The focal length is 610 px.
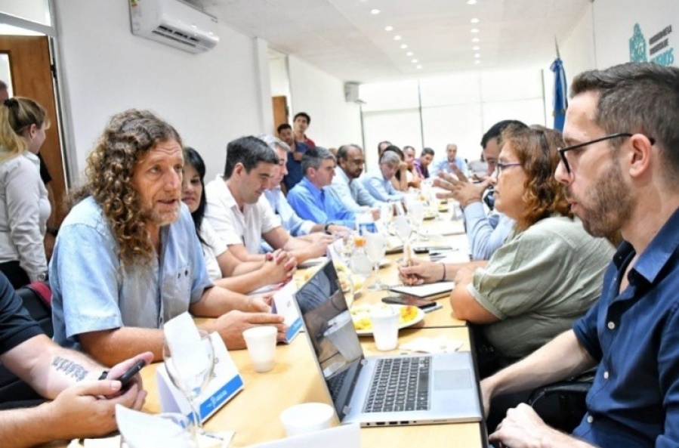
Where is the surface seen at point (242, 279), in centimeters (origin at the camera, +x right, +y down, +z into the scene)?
(-38, 22, 242)

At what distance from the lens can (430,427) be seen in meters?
1.17

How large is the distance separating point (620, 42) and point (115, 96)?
5.20 m

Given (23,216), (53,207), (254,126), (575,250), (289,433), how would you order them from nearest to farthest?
1. (289,433)
2. (575,250)
3. (23,216)
4. (53,207)
5. (254,126)

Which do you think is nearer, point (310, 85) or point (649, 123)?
point (649, 123)

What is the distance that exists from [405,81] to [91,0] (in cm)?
1183

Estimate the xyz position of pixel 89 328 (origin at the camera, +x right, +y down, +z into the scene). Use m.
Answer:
(-0.64, 0.27, 1.55)

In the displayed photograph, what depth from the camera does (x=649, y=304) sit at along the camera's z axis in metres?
1.13

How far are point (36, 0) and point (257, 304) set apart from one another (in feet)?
10.6

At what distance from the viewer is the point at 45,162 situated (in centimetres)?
424

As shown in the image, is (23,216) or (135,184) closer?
(135,184)

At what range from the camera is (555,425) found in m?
1.62

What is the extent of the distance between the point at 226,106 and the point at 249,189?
3.97 m

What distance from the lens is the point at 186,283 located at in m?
2.01

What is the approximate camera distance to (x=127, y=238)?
1.72m

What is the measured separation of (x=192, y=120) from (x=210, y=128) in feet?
1.32

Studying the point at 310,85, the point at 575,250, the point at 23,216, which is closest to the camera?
the point at 575,250

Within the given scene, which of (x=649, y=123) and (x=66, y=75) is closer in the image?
(x=649, y=123)

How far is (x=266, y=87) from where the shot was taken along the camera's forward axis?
822 cm

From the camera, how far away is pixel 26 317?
1553 mm

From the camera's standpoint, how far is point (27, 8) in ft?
12.9

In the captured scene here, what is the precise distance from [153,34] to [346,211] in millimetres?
2277

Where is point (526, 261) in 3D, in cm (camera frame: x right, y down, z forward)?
(54, 11, 176)
